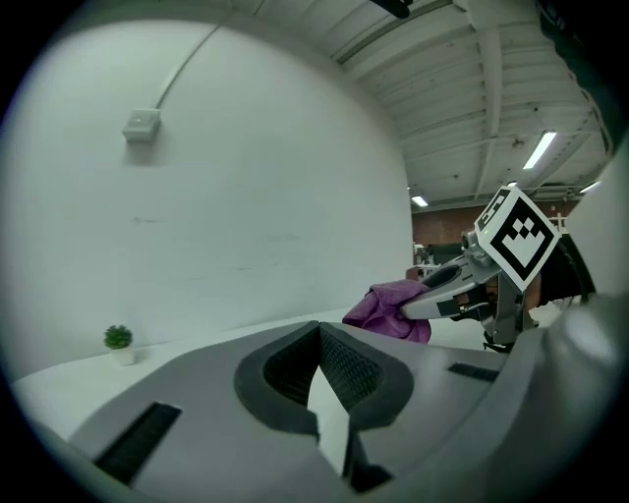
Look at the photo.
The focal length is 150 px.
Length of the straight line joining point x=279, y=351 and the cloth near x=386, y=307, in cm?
Roughly 14.9 centimeters.
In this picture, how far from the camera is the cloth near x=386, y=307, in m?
The cloth near x=386, y=307 sits about 0.167 meters away.
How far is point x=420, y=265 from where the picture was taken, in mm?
The depth is 2993 millimeters.
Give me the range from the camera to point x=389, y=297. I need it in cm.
Around 16.2 centimeters.
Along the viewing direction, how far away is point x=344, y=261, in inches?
About 27.1 inches from the camera.
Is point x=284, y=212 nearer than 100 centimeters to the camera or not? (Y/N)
Y
